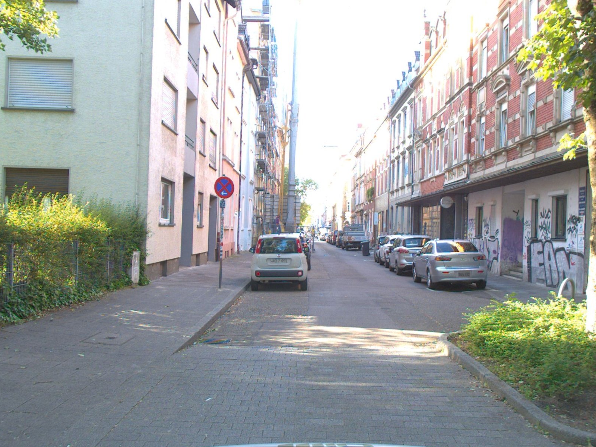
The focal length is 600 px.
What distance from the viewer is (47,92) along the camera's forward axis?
1583 centimetres

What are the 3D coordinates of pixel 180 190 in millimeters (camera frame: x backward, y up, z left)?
(-19789, 1031, 3875)

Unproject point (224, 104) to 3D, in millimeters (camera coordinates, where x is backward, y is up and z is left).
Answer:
(-29145, 5508, 3568)

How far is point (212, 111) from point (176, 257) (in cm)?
884

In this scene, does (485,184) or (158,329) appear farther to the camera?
(485,184)

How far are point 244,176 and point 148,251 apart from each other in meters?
24.2

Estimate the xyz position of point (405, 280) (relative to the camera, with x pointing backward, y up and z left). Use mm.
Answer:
(-21270, -1925, -3786)

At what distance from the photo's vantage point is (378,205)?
64872 mm

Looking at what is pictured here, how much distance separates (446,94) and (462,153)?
204 inches

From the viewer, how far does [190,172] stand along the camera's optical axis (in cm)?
2159

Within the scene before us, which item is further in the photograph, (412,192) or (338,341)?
(412,192)

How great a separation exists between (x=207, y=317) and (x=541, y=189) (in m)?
14.0

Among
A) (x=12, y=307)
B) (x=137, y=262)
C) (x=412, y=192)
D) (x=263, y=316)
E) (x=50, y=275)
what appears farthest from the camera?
(x=412, y=192)

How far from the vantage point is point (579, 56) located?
680 cm

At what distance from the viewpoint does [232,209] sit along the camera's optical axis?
3494cm

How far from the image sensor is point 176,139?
18.8 meters

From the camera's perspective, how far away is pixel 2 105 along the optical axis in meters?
15.6

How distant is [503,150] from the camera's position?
948 inches

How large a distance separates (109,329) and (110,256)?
4738 millimetres

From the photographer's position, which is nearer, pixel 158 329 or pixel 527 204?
pixel 158 329

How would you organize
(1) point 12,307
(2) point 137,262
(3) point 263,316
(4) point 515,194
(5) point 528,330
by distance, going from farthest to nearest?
(4) point 515,194, (2) point 137,262, (3) point 263,316, (1) point 12,307, (5) point 528,330

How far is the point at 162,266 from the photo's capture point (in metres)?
18.3

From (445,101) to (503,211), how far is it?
12.3 m
